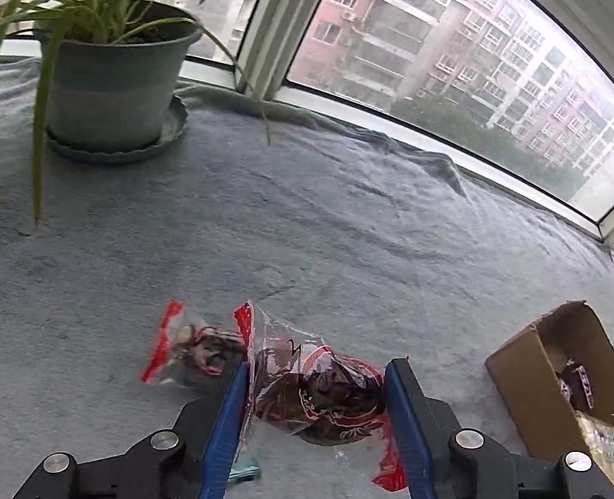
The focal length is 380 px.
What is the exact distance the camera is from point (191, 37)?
0.849ft

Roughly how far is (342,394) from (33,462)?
17.5 cm

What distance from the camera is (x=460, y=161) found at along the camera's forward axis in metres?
0.567

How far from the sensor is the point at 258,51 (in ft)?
1.329

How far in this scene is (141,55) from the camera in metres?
0.230

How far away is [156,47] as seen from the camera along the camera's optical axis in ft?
0.762

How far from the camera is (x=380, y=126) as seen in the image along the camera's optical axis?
52.0cm

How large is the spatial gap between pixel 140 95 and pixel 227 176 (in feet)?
0.371

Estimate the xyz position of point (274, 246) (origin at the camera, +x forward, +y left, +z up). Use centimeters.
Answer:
(30.8, 2.7, 0.3)

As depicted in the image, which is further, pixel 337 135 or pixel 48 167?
pixel 337 135

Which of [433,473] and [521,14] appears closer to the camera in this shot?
[433,473]

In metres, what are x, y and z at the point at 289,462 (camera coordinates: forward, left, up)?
(0.197, 0.011, -0.125)

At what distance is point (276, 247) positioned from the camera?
307 millimetres

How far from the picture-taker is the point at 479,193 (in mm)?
555

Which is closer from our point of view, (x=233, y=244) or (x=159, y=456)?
(x=159, y=456)

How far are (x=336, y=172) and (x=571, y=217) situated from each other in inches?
24.37

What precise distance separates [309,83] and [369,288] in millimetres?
317

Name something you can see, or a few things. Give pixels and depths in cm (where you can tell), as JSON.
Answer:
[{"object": "large potted spider plant", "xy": [114, 73], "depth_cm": 23.3}, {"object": "clear red-edged snack packet", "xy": [318, 391]}]
